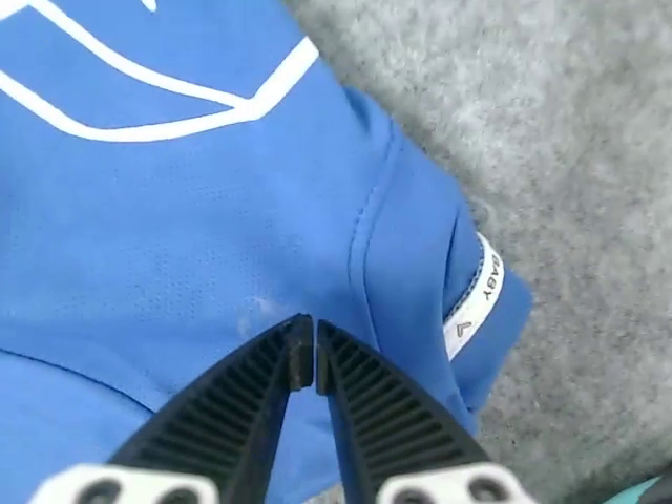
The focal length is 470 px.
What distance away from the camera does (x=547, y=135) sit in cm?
14.3

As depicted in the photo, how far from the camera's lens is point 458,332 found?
0.139m

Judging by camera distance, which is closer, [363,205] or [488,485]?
[488,485]

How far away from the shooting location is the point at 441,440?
0.286ft

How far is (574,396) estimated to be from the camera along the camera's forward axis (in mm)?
172

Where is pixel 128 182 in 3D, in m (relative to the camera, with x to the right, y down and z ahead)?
(-0.056, -0.018, 0.123)

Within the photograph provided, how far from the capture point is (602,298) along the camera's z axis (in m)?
0.161

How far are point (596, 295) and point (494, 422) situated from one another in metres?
0.057

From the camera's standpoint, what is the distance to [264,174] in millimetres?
124

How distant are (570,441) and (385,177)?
127mm

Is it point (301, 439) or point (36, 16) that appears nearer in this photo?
point (36, 16)

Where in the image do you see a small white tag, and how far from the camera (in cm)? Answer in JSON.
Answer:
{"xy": [475, 299], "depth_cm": 13.6}

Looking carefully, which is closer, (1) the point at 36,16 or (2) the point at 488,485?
(2) the point at 488,485

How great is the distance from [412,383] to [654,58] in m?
0.121

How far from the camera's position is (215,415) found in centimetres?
9.2

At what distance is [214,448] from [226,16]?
96 millimetres

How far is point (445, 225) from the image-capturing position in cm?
12.9

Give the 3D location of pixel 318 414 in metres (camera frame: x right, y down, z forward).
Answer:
(-0.009, 0.050, 0.148)
